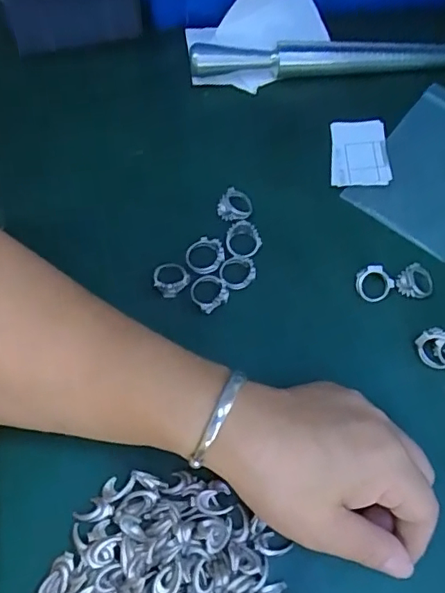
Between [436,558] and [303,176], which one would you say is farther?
[303,176]

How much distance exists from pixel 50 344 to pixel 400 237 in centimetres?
22.3

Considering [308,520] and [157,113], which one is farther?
[157,113]

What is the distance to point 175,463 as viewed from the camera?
0.29 metres

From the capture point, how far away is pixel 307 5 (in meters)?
0.39

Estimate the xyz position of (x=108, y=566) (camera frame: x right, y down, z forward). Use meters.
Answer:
(-0.056, 0.132, 0.256)

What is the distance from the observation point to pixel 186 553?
26.1cm

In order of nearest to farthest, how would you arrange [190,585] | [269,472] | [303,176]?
1. [269,472]
2. [190,585]
3. [303,176]

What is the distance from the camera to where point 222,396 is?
0.24m

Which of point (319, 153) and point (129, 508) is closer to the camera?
point (129, 508)

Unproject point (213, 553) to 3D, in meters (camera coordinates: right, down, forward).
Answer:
(-0.004, 0.129, 0.263)

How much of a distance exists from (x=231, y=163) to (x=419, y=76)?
155mm

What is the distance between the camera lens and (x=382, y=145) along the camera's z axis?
367mm

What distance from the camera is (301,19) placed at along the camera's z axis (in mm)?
391

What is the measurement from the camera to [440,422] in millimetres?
307

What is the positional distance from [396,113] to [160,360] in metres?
0.26

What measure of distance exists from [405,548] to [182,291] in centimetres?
18.4

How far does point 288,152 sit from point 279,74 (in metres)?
0.06

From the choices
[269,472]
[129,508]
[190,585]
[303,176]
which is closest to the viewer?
[269,472]

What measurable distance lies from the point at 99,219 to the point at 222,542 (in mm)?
212

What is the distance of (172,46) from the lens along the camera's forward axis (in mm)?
407

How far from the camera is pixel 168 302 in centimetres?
32.7

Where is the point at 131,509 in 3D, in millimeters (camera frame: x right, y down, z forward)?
(-48, 112, 276)
